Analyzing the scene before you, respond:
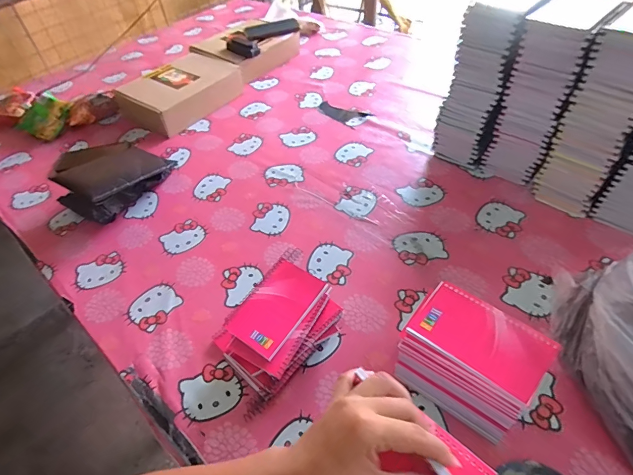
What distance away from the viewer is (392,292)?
1.995ft

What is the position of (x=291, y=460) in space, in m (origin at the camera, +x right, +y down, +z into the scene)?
(-0.019, 0.161, 0.281)

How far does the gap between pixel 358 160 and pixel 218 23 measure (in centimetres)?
102.6

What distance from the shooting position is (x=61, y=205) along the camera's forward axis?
2.503ft

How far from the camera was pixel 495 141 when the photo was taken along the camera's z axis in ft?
2.419

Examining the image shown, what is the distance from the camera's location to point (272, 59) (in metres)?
1.107

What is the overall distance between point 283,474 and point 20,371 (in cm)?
174.7

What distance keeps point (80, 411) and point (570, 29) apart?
169.9 centimetres

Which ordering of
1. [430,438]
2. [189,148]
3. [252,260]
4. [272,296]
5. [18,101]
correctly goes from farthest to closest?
[18,101]
[189,148]
[252,260]
[272,296]
[430,438]

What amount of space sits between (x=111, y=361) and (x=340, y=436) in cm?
42.5

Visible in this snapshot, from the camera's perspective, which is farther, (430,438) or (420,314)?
(420,314)

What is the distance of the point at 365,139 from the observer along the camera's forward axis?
0.885 meters

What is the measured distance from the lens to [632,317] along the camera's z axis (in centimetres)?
42.5

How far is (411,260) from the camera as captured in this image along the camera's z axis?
25.62 inches

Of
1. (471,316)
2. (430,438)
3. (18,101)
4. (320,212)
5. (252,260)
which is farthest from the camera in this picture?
(18,101)

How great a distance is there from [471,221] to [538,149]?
166 millimetres

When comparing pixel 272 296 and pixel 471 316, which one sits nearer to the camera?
pixel 471 316

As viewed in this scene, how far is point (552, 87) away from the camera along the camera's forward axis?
2.044ft

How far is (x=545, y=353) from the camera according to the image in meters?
0.414

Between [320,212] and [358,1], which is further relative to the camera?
[358,1]

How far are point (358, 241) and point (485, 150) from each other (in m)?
0.308

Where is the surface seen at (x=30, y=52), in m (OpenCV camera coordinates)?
(-0.949, -0.611, 1.228)

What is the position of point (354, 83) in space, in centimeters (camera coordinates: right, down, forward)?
(10.1, -41.6, 106.2)
